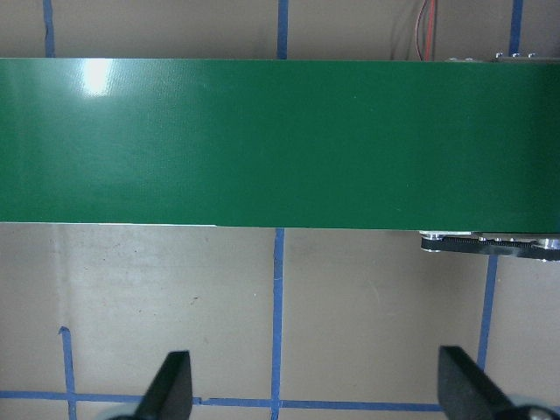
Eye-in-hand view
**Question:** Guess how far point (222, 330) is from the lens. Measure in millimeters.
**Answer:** 464 mm

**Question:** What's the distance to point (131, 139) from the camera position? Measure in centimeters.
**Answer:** 35.8 cm

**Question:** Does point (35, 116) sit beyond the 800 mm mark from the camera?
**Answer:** no

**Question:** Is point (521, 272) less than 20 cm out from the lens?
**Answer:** no

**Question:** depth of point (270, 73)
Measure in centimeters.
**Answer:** 34.6 cm

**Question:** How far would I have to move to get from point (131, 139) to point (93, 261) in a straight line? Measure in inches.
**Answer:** 6.8 in

